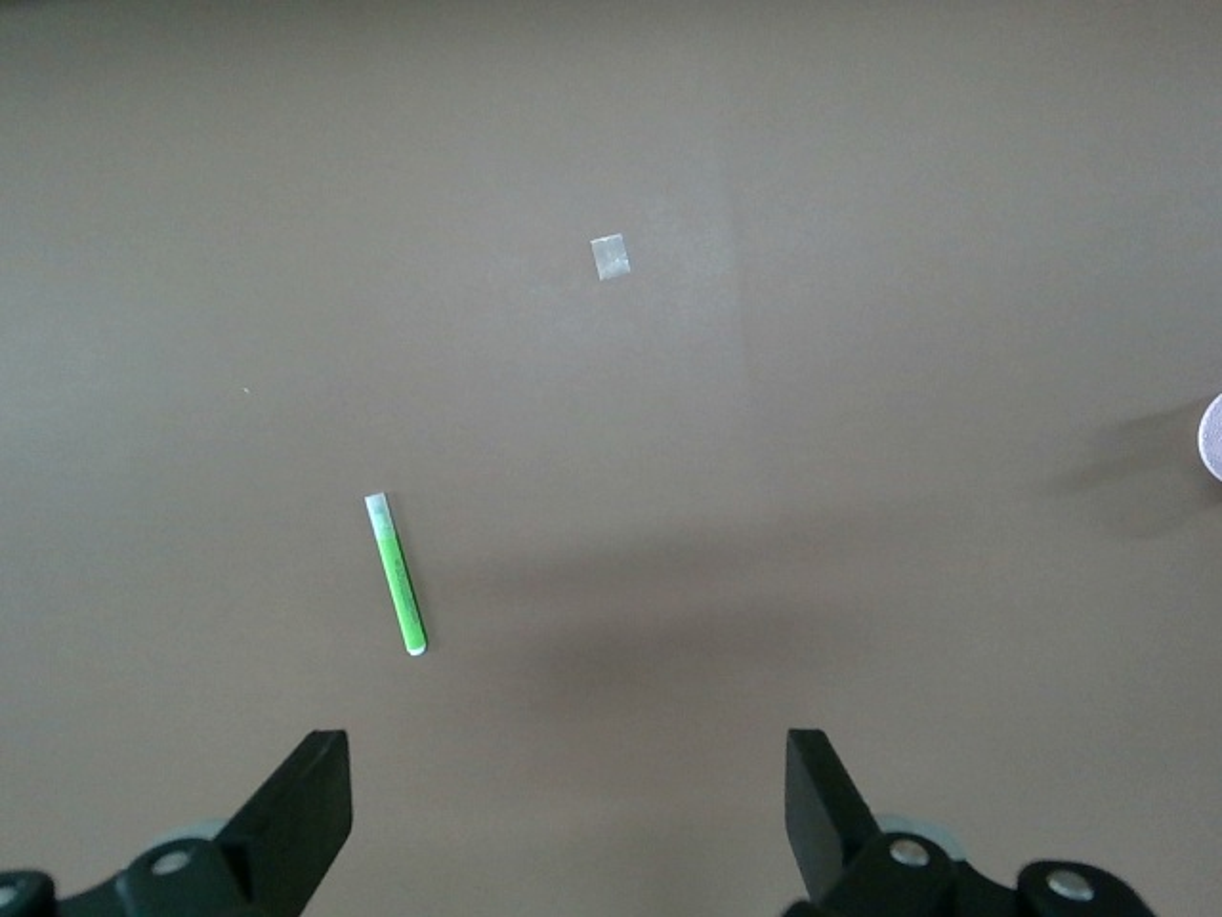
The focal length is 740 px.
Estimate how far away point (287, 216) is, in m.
0.562
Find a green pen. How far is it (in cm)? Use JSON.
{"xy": [379, 511], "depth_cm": 57.9}
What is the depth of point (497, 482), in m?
0.577
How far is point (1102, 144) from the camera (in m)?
0.528
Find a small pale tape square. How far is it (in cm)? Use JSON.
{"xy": [608, 249], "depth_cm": 55.4}
